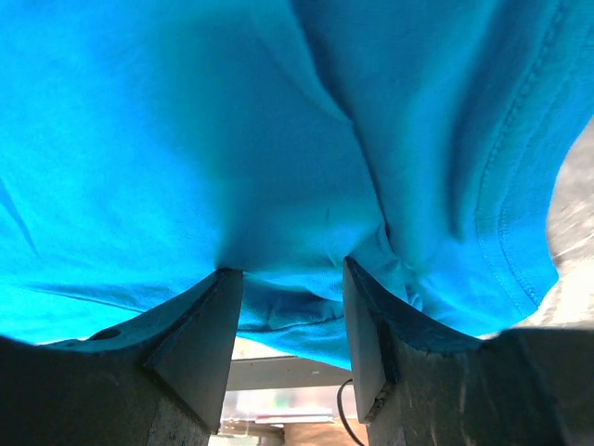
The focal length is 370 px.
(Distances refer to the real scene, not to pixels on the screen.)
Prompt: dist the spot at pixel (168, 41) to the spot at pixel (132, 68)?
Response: approx. 11 millimeters

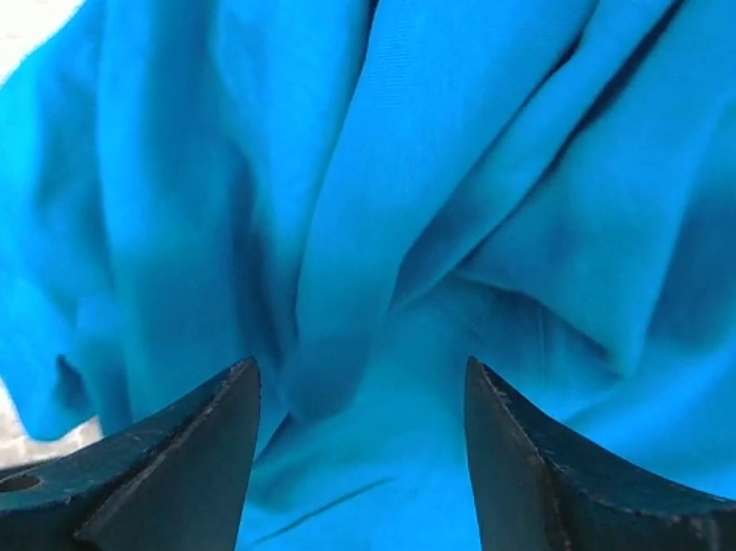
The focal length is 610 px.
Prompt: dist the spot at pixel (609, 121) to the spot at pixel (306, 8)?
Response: approx. 69 millimeters

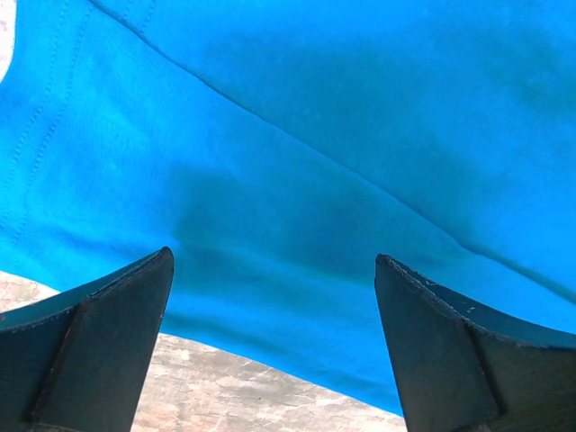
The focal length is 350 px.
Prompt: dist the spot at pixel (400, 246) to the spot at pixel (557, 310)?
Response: approx. 102 millimeters

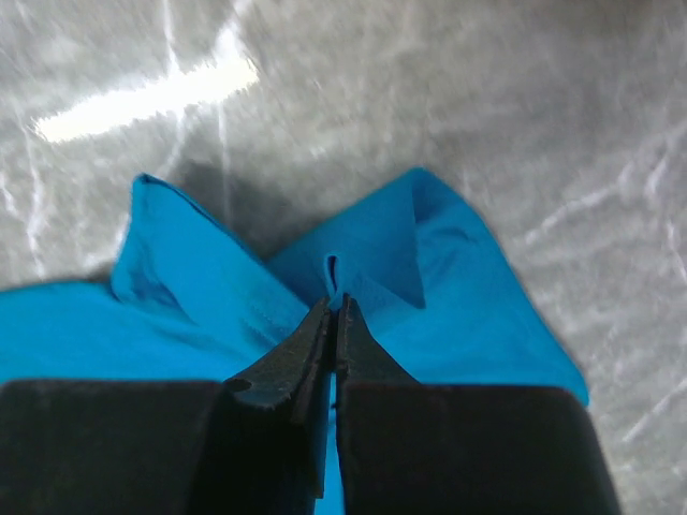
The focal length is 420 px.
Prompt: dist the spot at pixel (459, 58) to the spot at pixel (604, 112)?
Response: approx. 75 millimeters

